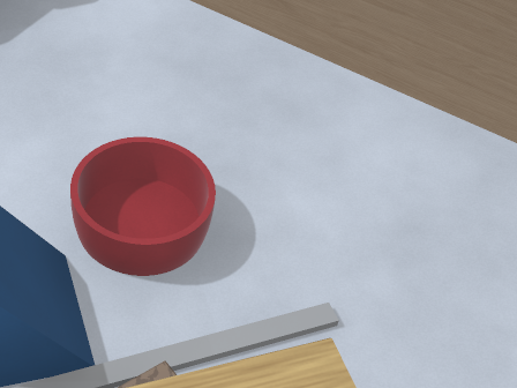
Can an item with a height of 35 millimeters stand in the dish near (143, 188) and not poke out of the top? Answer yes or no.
No.
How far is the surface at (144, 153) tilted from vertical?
2°.
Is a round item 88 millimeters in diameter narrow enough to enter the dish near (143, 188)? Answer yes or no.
No.
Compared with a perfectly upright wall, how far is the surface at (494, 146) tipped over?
90°.
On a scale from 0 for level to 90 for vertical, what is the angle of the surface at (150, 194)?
0°.
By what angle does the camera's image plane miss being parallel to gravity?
47°.
